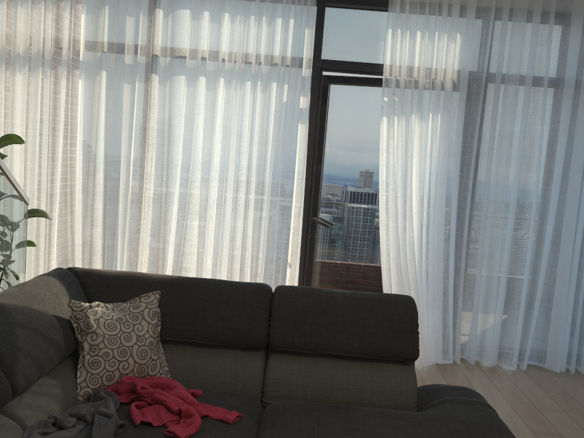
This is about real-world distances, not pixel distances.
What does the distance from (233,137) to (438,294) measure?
1.77 metres

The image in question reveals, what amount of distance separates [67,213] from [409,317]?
2.67 metres

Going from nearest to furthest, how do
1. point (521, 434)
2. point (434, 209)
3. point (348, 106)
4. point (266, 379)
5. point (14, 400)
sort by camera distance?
point (14, 400)
point (266, 379)
point (521, 434)
point (434, 209)
point (348, 106)

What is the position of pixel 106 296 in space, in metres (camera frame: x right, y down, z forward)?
(-0.81, 0.34, 2.63)

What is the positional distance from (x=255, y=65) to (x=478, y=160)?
166 cm

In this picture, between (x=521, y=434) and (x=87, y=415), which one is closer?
(x=87, y=415)

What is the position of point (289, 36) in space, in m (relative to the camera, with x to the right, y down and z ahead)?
(-0.02, -1.26, 4.19)

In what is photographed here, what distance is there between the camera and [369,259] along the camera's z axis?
460 centimetres

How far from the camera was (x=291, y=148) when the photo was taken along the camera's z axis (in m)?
4.17

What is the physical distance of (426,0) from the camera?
3.99m

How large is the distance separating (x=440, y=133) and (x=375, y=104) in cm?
63

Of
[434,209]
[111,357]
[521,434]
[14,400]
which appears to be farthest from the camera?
[434,209]

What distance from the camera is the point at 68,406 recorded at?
2142mm

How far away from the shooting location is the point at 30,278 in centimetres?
427

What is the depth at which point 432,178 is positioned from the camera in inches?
160

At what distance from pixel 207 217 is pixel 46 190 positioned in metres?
1.12

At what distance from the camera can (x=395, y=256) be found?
397cm

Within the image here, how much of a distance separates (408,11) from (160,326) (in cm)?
266

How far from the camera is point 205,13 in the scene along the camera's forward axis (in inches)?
166

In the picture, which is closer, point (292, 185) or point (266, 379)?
point (266, 379)

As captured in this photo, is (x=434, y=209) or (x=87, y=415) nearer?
(x=87, y=415)

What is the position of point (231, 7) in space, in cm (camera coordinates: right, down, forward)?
(-40, -141, 406)

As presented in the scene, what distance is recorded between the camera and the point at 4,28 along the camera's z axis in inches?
162
